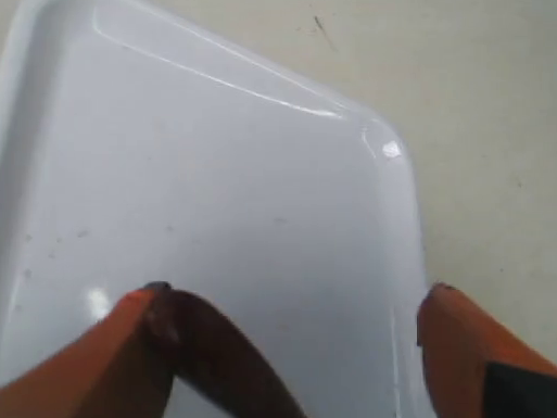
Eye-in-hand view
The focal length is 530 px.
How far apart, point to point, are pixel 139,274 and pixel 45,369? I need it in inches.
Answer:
They're about 3.9 inches apart.
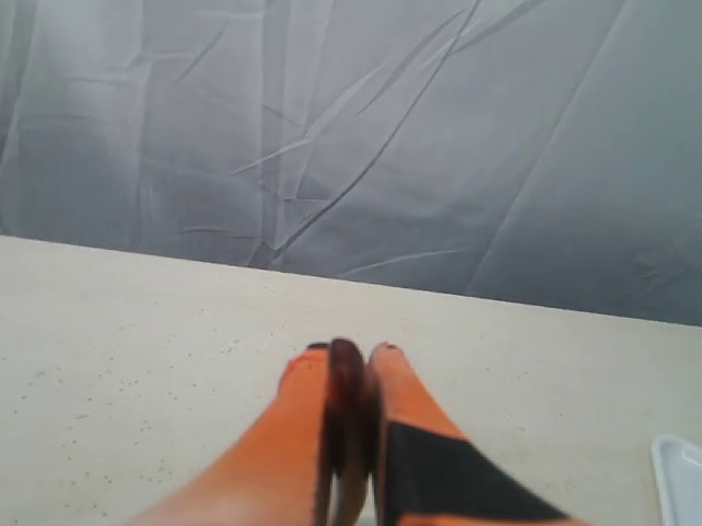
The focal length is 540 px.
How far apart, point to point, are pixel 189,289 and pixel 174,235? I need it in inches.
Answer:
They're about 7.0 inches apart.
